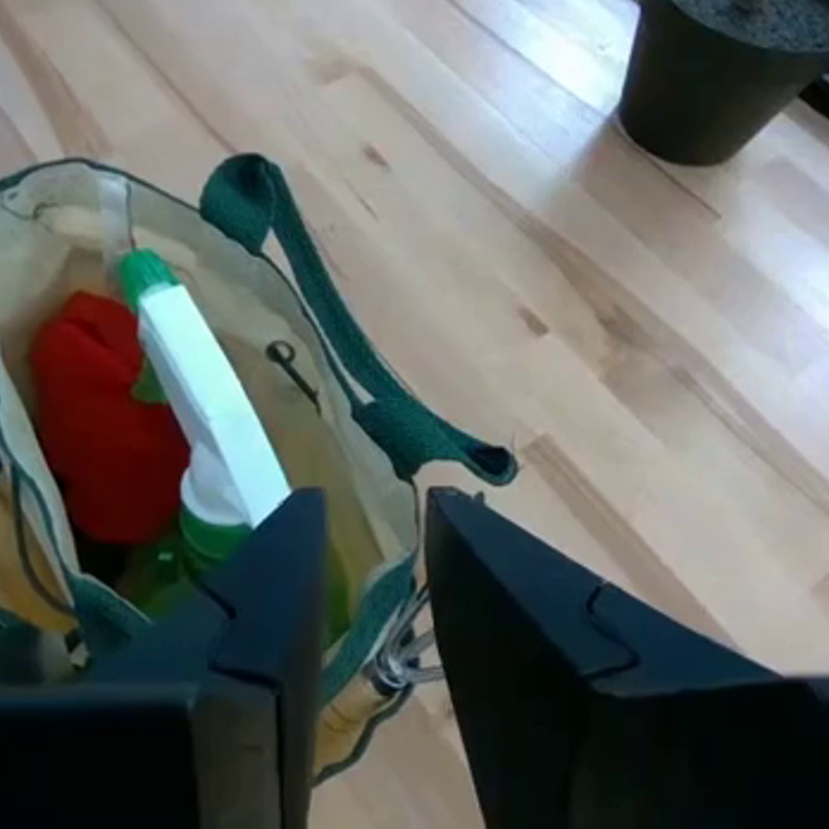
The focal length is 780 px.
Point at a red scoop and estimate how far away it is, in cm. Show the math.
Location: (96, 425)
Edge pixels: (60, 308), (152, 538)
Apparent span = sqrt((152 - 60)**2 + (538 - 308)**2) = 248 px
True span ~ 9.5 cm
Distance = focal length * true span / apparent span = 780 * 9.5 / 248 = 29.9 cm
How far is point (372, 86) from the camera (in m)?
0.504
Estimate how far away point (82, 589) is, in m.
0.192
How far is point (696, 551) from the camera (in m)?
0.361
